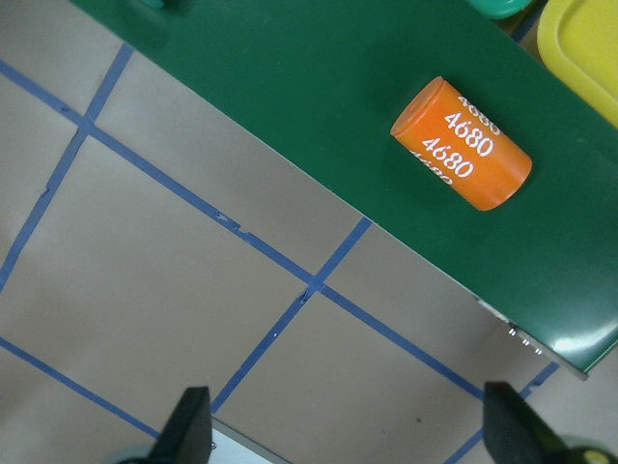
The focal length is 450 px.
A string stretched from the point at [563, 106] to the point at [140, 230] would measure 356 mm.
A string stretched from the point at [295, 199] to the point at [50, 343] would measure 298 mm.
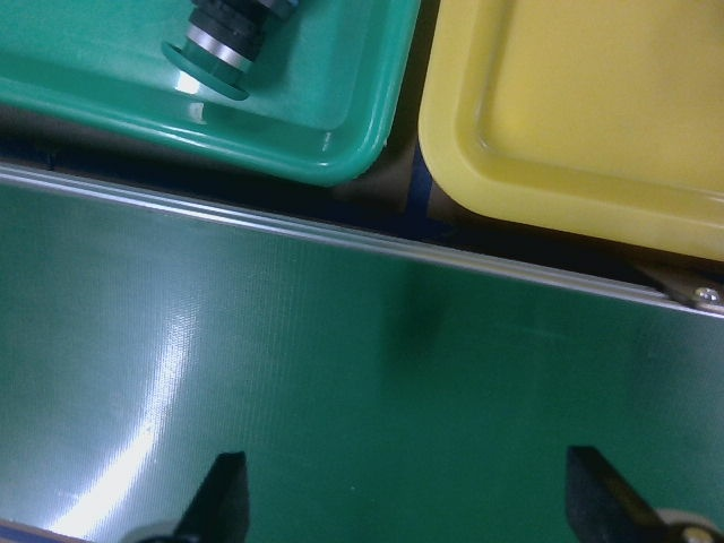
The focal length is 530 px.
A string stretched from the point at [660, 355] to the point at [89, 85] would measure 255 mm.
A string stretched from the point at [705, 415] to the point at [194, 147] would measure 219 mm.
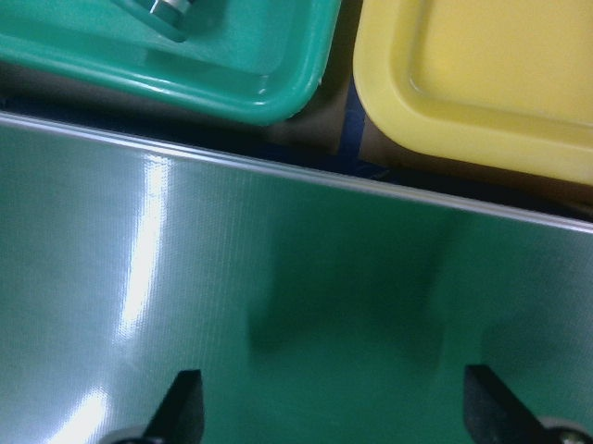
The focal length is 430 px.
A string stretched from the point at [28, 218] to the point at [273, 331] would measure 101 mm.
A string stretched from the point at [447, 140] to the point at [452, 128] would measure 5 mm.
